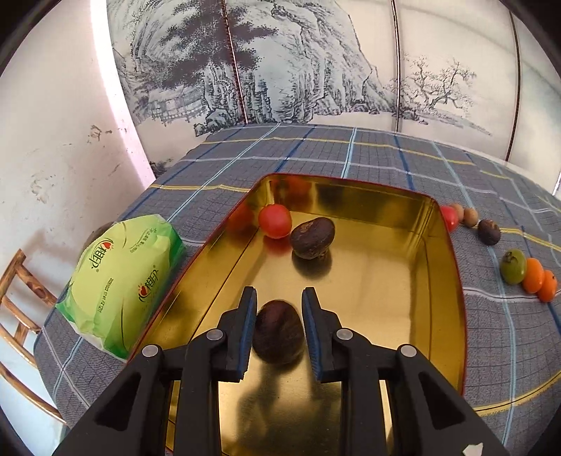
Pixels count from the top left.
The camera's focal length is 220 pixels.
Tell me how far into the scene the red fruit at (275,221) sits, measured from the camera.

200 millimetres

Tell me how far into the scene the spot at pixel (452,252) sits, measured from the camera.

120 millimetres

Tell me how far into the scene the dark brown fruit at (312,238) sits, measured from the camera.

178 millimetres

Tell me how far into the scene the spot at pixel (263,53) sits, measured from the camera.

462 millimetres

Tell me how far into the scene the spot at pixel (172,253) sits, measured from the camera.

188 millimetres

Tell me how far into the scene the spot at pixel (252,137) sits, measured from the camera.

483 millimetres

